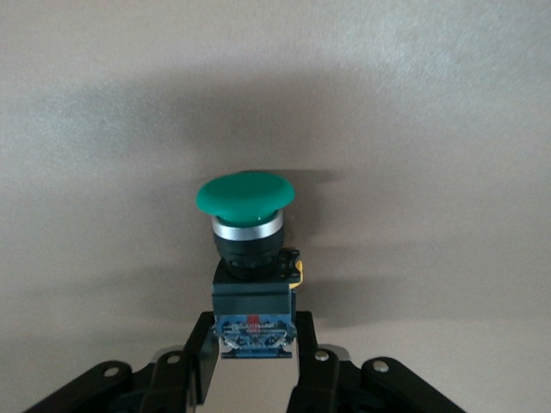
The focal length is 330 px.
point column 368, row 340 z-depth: 173 millimetres
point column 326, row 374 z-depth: 104 millimetres
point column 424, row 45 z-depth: 124 millimetres
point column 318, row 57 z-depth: 129 millimetres
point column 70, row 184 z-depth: 162 millimetres
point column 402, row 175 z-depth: 142 millimetres
